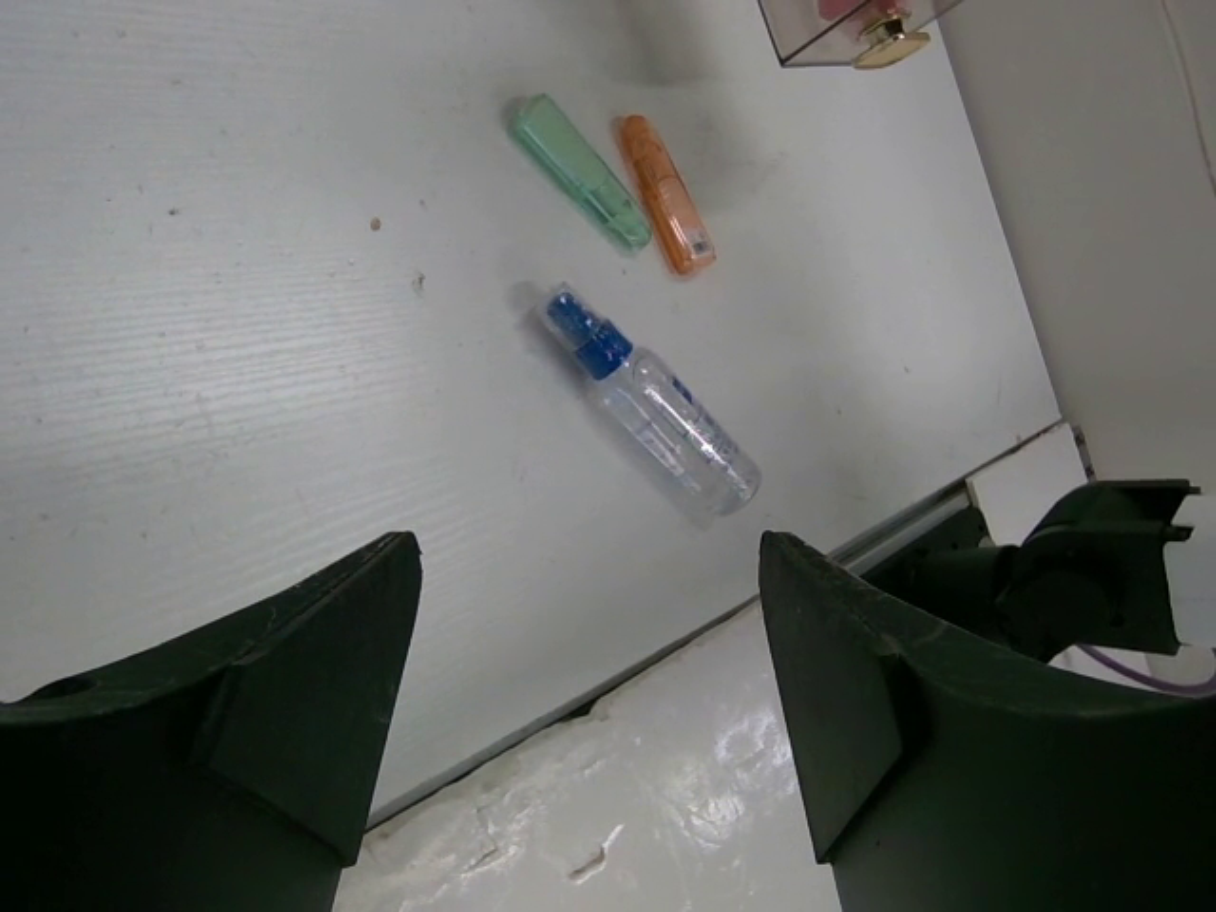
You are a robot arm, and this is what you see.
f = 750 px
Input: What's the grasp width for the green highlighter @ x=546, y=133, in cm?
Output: approximately 2.4 centimeters
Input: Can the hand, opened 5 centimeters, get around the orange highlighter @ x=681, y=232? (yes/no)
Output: yes
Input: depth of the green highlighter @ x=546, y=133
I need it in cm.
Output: approximately 33.7 centimeters
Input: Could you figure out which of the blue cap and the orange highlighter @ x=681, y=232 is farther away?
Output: the orange highlighter
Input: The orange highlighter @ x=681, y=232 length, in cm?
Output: approximately 8.6 centimeters
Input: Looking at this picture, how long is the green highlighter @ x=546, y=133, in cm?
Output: approximately 8.6 centimeters
